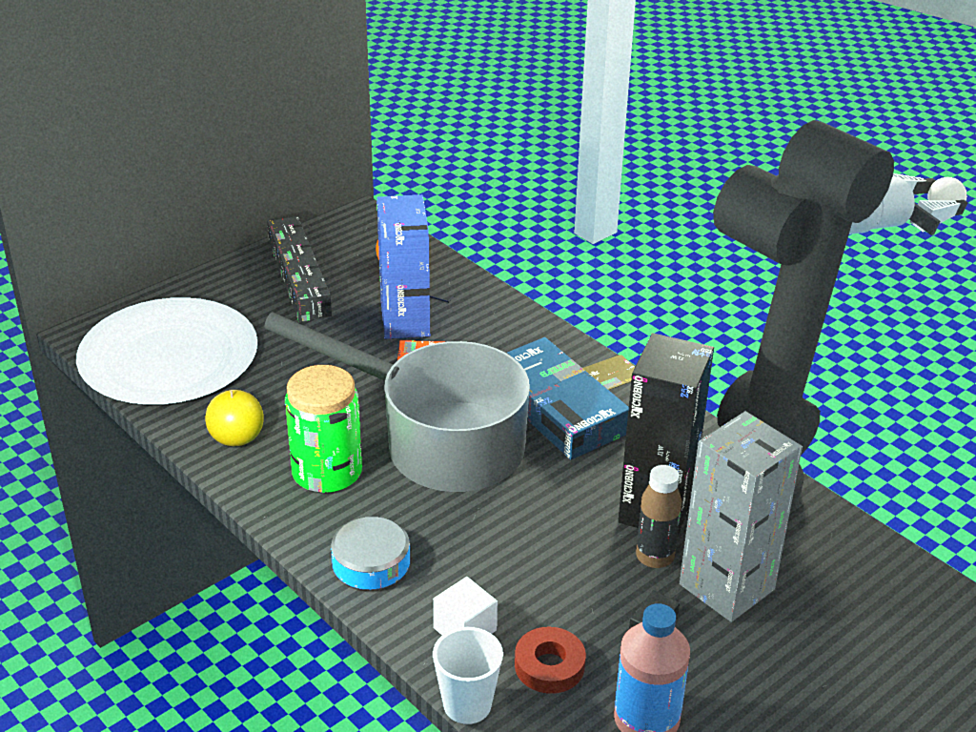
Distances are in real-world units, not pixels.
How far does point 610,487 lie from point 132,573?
0.92 m

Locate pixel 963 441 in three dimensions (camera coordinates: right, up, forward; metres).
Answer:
(0.902, -0.144, 2.702)

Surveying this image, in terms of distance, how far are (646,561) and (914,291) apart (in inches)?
69.03

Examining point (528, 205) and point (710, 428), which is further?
point (528, 205)

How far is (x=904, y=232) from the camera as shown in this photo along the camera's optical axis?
129.80 inches

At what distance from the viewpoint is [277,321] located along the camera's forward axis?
1.72m

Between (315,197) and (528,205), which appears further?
(528,205)

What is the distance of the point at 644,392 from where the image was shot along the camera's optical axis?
150.1 centimetres

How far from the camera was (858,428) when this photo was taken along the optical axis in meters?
2.73

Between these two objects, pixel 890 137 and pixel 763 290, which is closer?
pixel 763 290

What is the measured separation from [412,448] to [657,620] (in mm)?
434

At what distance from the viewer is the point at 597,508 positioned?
5.391 feet

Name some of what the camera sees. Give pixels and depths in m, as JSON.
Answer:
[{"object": "bottle", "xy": [660, 518], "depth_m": 1.524}]

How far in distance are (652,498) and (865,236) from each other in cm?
194.2

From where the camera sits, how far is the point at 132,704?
2181 mm

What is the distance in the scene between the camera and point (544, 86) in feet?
12.69

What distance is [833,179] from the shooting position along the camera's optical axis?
4.605ft

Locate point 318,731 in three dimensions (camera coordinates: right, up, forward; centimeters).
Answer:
(-25.5, -55.1, 214.6)
